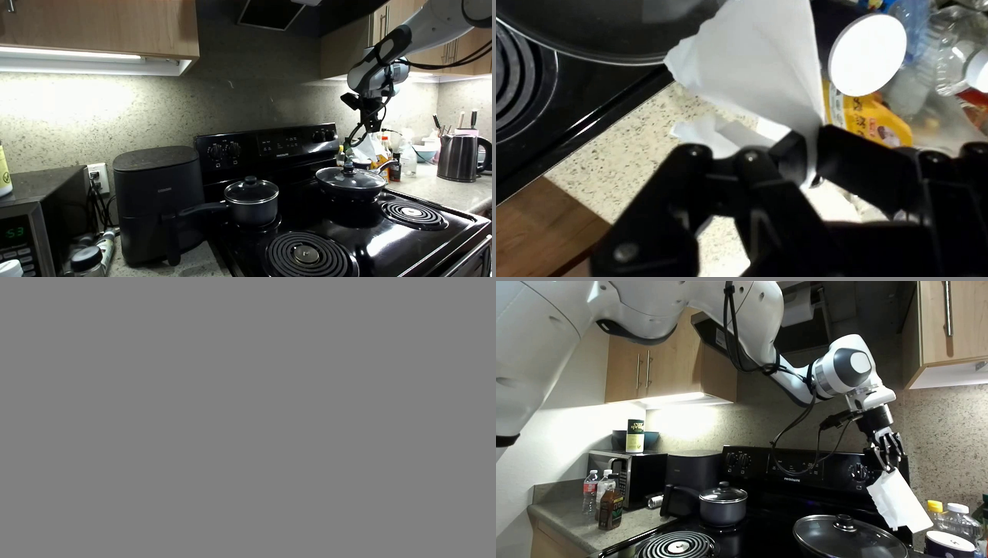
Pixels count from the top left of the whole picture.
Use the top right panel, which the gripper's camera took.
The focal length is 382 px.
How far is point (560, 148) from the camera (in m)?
0.396
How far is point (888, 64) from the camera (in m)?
0.384
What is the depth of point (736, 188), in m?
0.118
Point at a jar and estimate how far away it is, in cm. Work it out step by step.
Position in the image: (868, 54)
Endpoints: (837, 88), (865, 9)
Size in the image = √((865 − 837)² + (88 − 9)²) = 84 px
Real size ≈ 7.9 cm
Depth = focal length × real size ÷ size in the image = 382 × 7.9 ÷ 84 = 35.9 cm
